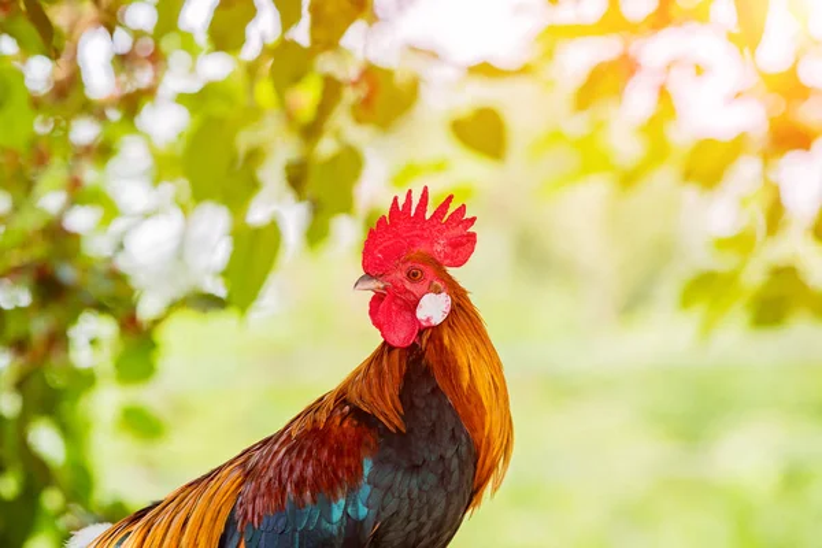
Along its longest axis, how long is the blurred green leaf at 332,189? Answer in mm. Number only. 85
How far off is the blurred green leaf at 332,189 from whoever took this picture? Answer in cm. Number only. 113.2
